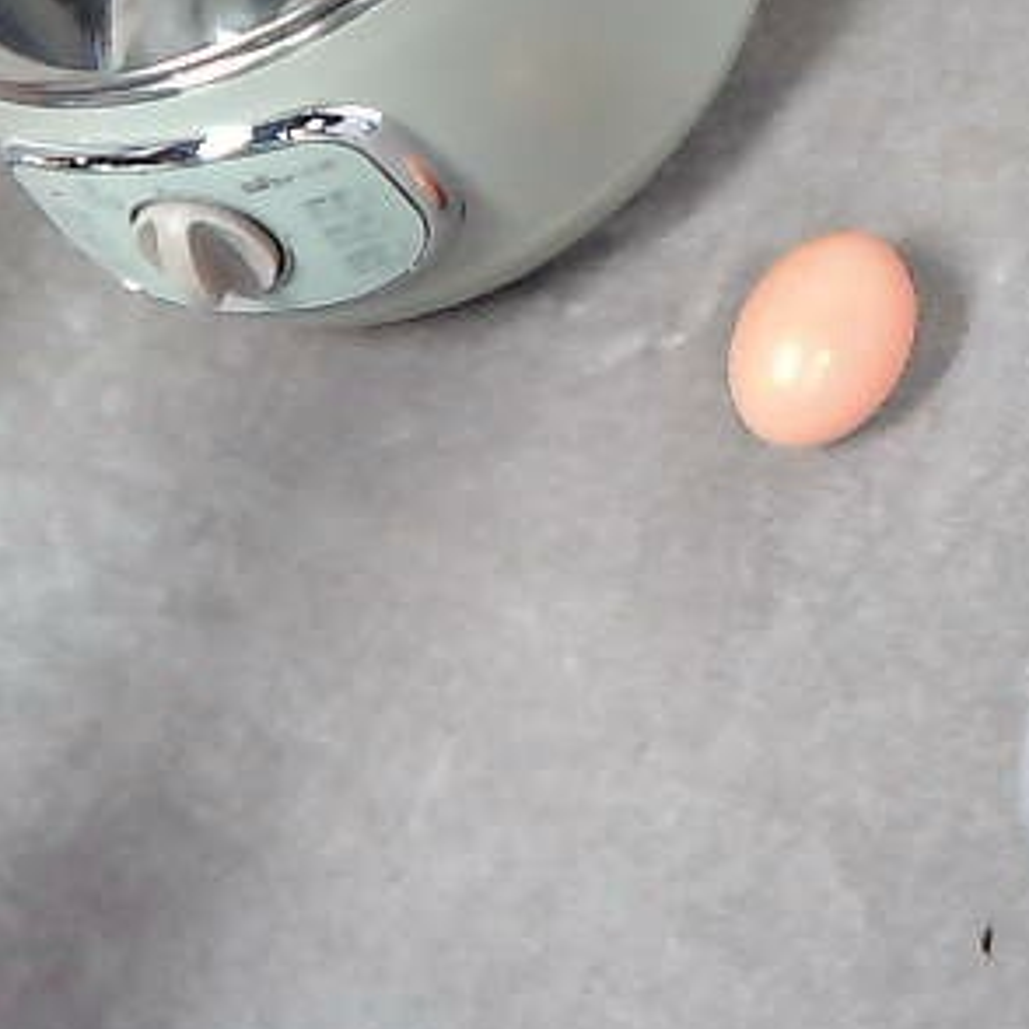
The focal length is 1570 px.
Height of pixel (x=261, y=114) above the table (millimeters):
118
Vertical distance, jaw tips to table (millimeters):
257
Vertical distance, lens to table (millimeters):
380
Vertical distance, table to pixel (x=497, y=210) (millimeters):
54
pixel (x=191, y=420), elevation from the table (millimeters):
0
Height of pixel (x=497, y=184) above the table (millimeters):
63
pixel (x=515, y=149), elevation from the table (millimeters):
69
